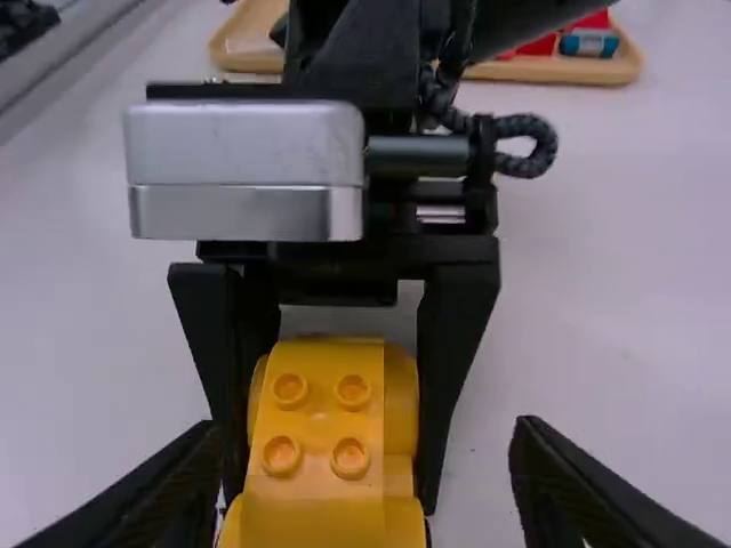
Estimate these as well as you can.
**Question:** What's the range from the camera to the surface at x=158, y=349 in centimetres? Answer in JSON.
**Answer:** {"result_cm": 19.8}

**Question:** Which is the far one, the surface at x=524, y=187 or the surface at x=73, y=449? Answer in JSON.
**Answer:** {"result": "surface at x=524, y=187"}

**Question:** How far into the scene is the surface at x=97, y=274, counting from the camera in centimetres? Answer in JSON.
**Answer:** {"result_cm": 22.9}

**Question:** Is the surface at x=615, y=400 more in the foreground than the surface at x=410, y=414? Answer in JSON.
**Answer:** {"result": false}

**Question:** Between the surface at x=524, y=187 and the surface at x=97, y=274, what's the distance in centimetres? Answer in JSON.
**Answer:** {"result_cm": 24.7}

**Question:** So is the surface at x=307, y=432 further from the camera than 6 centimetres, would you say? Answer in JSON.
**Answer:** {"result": true}

